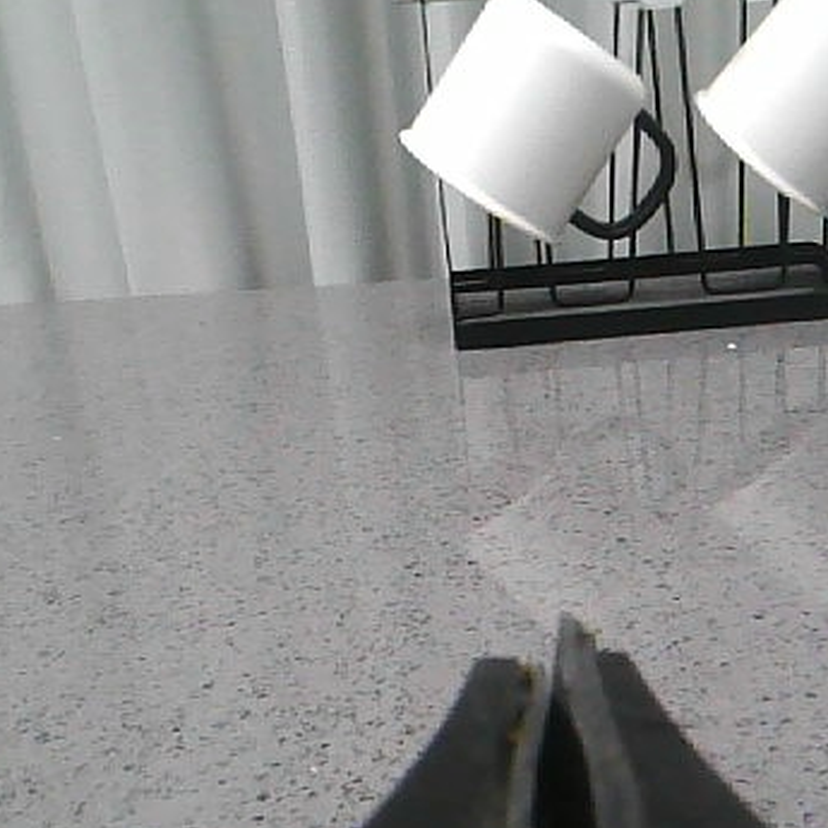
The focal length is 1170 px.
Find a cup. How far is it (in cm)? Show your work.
Pixel: (531, 106)
Edge pixels: (496, 214), (609, 53)
Apparent span = sqrt((609 - 496)**2 + (214 - 53)**2) = 197 px
True span ~ 8.6 cm
Depth = focal length * true span / apparent span = 1170 * 8.6 / 197 = 51.1 cm
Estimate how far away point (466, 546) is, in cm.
38.0
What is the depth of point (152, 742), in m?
0.287
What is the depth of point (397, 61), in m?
0.733
